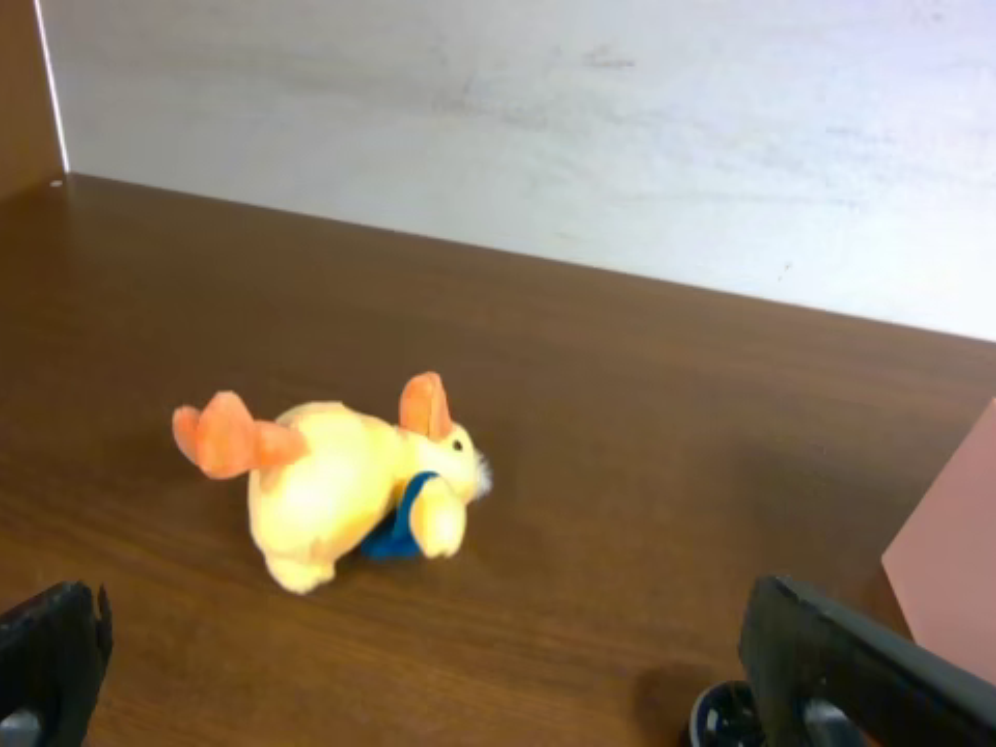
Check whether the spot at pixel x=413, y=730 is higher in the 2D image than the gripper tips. no
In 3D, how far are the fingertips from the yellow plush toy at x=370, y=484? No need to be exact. 19 cm
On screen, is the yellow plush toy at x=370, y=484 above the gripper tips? yes
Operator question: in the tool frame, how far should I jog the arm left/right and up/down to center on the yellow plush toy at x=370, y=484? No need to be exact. left by 3 cm; down by 9 cm
